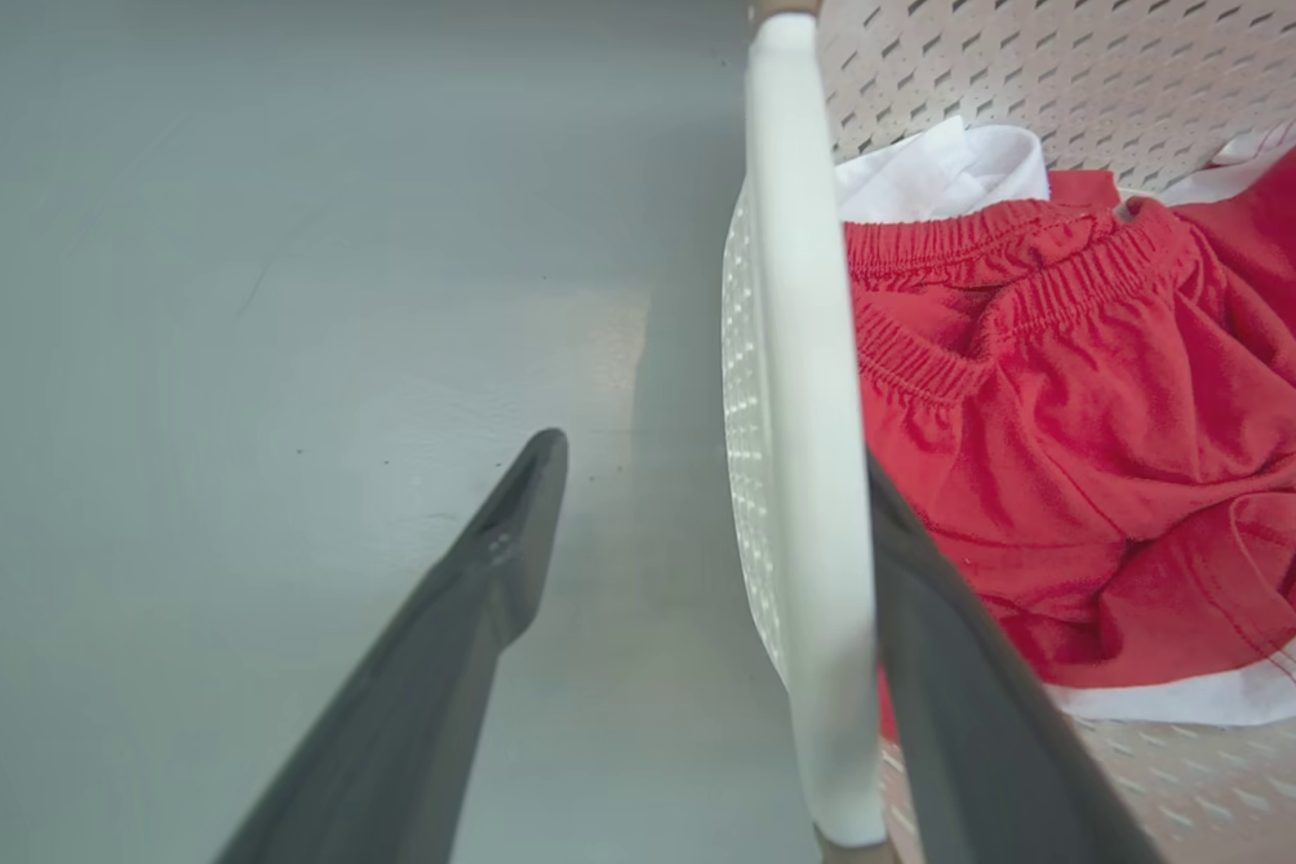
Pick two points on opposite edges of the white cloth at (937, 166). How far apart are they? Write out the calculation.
Real size ≈ 3.0 cm
Opposite edges: (931, 128), (947, 217)
Apparent size = √((947 - 931)² + (217 - 128)²) = 90 px
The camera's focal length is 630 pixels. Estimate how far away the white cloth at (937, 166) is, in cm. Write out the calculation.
Distance from the camera = focal length × real size / apparent size = 630 × 3.0 / 90 = 21.0 cm
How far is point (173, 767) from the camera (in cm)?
20.9
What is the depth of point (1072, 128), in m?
0.21
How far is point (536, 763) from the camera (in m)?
0.23
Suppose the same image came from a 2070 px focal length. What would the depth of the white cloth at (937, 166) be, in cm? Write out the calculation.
Distance from the camera = focal length × real size / apparent size = 2070 × 3.0 / 90 = 69.0 cm
